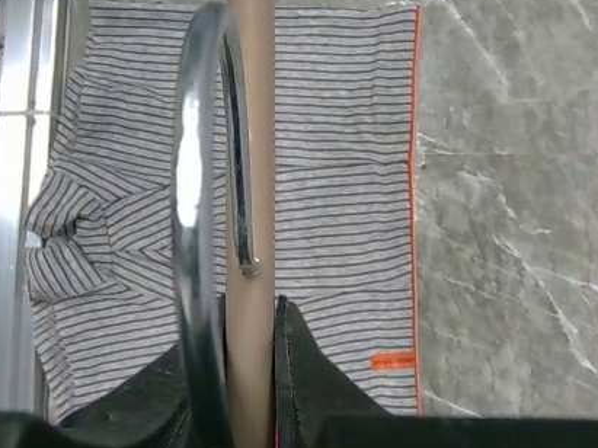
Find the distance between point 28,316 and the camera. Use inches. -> 15.4 in
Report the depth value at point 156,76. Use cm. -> 41.1 cm
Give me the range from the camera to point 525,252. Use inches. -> 15.1 in
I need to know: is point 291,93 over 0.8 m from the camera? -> no
